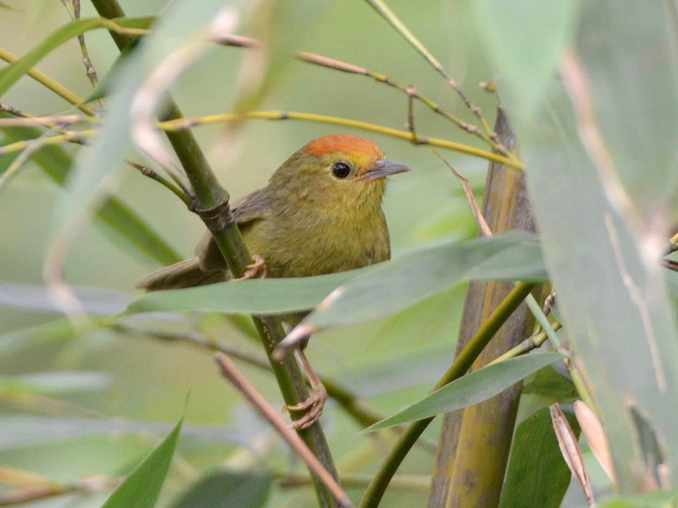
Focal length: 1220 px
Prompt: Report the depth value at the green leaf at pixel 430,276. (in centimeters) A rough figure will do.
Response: 28

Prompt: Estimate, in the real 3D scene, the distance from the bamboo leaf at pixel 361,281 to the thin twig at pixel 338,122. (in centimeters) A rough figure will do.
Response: 7

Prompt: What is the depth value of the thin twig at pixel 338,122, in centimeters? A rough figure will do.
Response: 33

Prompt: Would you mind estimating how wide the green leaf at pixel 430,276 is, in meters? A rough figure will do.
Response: 0.01

